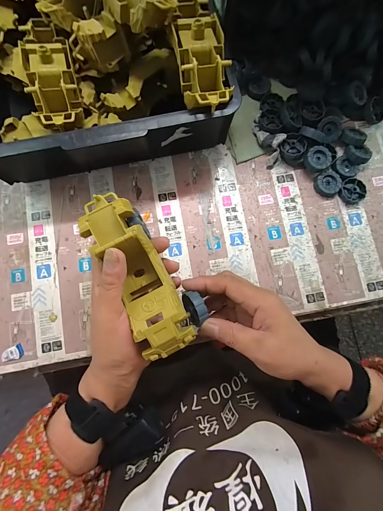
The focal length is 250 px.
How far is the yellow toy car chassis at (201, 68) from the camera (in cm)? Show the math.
Opposite edges: (193, 17), (213, 111)
Real span ≈ 11.4 cm
Span in pixels = √((213 − 193)² + (111 − 17)²) = 96 px
Depth = focal length × real span / span in pixels = 250 × 11.4 / 96 = 29.7 cm
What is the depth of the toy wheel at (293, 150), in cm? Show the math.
Opposite edges: (293, 134), (293, 167)
Real span ≈ 5.3 cm
Span in pixels = 167 − 134 = 33 px
Depth = focal length × real span / span in pixels = 250 × 5.3 / 33 = 40.2 cm
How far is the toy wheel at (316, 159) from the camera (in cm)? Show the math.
Opposite edges: (303, 159), (332, 159)
Real span ≈ 4.5 cm
Span in pixels = 332 − 303 = 29 px
Depth = focal length × real span / span in pixels = 250 × 4.5 / 29 = 38.8 cm
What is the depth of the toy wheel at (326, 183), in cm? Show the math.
Opposite edges: (313, 183), (342, 183)
Real span ≈ 4.6 cm
Span in pixels = 342 − 313 = 29 px
Depth = focal length × real span / span in pixels = 250 × 4.6 / 29 = 39.7 cm
